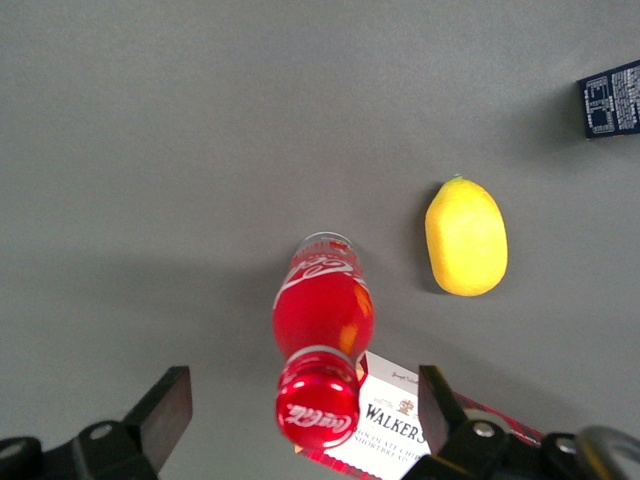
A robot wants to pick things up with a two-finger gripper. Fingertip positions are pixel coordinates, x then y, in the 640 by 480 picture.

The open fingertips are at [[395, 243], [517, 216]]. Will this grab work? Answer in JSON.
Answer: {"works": true}

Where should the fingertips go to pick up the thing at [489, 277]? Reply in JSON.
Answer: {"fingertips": [[403, 214], [512, 245]]}

